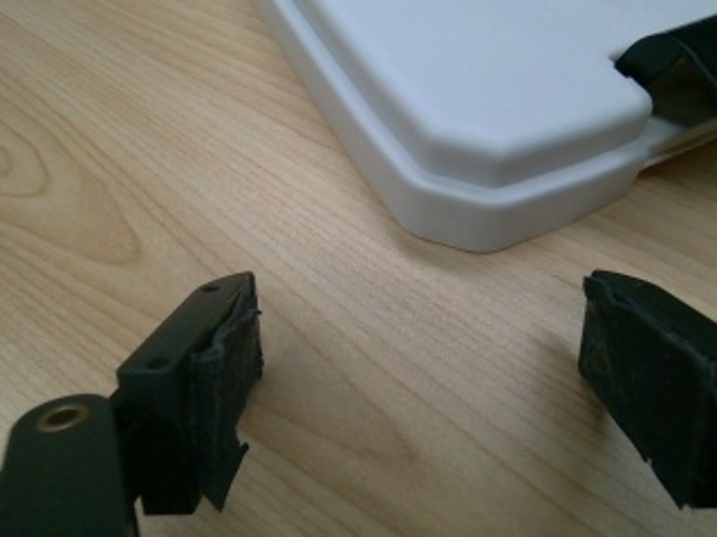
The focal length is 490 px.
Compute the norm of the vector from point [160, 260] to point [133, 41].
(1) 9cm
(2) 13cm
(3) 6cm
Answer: (1) 9cm
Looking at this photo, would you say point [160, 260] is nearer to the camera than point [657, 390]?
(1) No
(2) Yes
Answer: (1) No
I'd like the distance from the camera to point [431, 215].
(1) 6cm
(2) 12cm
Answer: (2) 12cm
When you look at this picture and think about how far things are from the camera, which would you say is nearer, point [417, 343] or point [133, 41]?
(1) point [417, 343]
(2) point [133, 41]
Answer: (1) point [417, 343]
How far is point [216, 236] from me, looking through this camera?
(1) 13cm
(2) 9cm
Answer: (1) 13cm
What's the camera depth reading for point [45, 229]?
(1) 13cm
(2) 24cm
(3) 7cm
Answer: (1) 13cm
